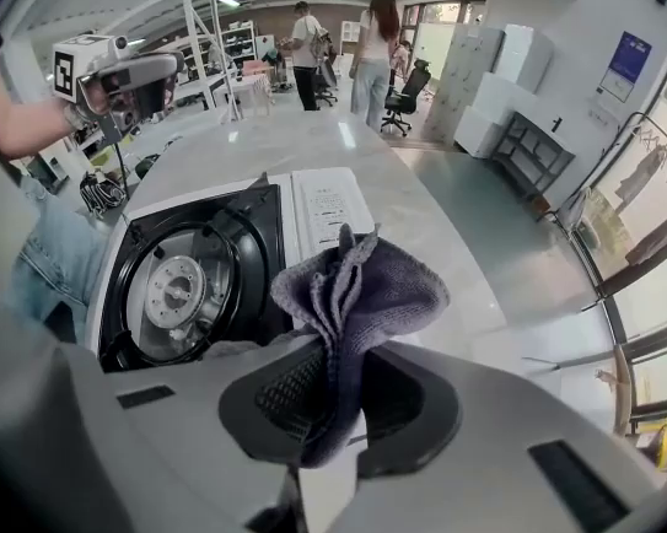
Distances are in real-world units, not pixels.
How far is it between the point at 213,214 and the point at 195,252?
4.6 cm

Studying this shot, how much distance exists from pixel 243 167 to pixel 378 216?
0.982 ft

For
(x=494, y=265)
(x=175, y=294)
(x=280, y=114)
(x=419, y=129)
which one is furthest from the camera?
(x=419, y=129)

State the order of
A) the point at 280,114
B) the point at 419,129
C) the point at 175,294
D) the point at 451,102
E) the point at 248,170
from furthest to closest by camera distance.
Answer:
the point at 419,129, the point at 451,102, the point at 280,114, the point at 248,170, the point at 175,294

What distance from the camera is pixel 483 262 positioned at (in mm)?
1085

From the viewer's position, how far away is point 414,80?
5.547 ft

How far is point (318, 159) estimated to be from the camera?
354 millimetres

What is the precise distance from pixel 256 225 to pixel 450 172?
6.711ft

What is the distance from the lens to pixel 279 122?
452mm

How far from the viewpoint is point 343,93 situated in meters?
3.245

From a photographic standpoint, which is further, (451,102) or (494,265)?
(451,102)

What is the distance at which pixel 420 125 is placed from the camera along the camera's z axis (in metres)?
2.413

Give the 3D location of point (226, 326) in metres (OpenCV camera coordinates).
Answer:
(-0.081, 0.046, 0.131)

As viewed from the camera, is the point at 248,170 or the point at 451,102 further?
the point at 451,102

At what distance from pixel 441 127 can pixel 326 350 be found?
327.5 cm

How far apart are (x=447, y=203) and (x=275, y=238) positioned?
1.607 meters

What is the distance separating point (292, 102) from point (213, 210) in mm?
4329

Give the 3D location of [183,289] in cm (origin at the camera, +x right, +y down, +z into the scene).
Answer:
(-13.8, 2.4, 14.8)

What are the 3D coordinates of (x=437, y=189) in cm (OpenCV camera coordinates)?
(91.2, -66.0, 139.5)

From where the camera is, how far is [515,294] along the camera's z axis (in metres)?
0.971

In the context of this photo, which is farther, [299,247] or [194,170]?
[194,170]

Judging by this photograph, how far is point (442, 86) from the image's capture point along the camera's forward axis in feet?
5.598

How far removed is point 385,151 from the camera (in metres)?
0.377
